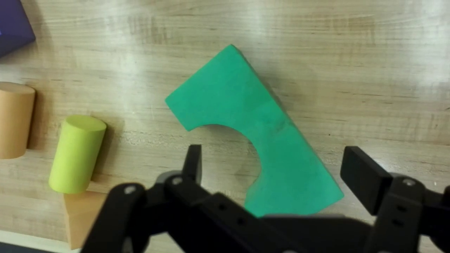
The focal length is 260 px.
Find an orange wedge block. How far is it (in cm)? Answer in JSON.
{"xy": [82, 214], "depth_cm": 26.1}
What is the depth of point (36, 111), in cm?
30.5
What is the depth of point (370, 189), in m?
0.130
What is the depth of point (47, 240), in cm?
34.0
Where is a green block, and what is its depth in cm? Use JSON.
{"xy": [277, 140], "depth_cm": 21.2}
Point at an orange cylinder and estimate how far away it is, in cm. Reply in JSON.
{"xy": [14, 119], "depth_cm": 27.7}
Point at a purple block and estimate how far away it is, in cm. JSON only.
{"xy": [14, 28], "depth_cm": 26.5}
